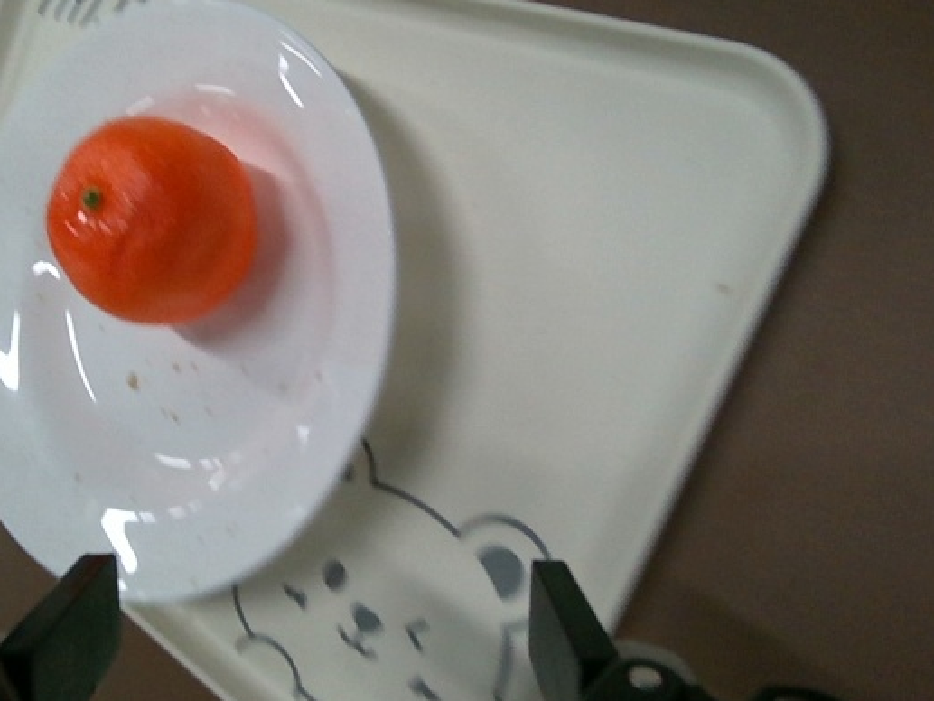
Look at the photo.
Looking at the orange at (152, 217), how wide is it?
roughly 2.8 inches
The orange at (152, 217) is how far from the camera?
roughly 8.6 inches
Report the point-to-point distance between the plate at (320, 192) and the orange at (152, 217).
roughly 2.2 inches
